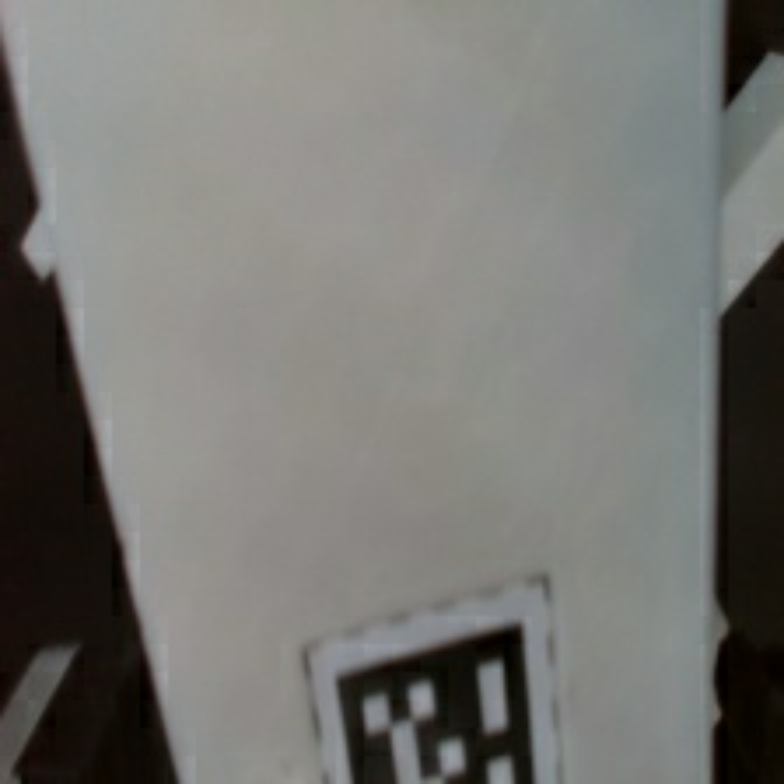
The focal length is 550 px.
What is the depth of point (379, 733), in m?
0.061
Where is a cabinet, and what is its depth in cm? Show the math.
Location: (386, 316)
Opposite edges: (89, 392), (712, 392)
Size in the image = 712 − 89 = 623 px
Actual size ≈ 5.4 cm
Depth = focal length × actual size ÷ size in the image = 550 × 5.4 ÷ 623 = 4.8 cm
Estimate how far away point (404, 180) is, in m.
0.042
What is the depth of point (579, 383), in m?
0.052
